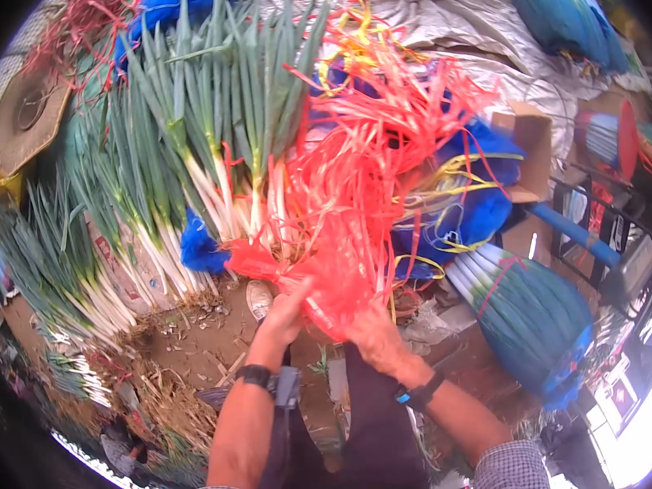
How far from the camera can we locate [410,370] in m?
0.376

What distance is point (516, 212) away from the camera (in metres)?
0.782

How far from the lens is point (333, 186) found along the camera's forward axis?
1.888 feet

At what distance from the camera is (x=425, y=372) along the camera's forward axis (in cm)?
36.9

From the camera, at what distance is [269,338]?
39.8 centimetres

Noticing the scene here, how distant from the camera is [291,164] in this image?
26.15 inches

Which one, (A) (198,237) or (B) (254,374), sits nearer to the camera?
(B) (254,374)

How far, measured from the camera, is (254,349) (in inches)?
14.99

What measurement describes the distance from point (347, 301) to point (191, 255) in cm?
53.1

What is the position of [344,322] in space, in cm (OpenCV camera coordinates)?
(3.7, 16.1, 50.0)

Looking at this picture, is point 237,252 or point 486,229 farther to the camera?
point 486,229

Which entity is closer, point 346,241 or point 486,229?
point 346,241

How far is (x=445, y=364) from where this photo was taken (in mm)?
1264

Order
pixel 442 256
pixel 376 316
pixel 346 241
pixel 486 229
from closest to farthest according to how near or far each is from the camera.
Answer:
pixel 376 316 < pixel 346 241 < pixel 486 229 < pixel 442 256

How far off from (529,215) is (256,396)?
1.116 metres

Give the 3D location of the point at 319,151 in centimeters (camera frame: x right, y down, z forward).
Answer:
(-1.9, -23.8, 61.5)

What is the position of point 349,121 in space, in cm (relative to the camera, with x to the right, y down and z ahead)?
(5.3, -28.8, 53.8)

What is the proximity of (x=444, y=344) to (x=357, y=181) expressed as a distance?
1.067 meters

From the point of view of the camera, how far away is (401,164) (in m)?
0.581

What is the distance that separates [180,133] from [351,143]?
1.432 ft

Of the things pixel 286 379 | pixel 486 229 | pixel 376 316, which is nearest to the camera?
pixel 286 379

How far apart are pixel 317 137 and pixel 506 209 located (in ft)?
2.074

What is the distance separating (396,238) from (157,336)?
119.6 centimetres
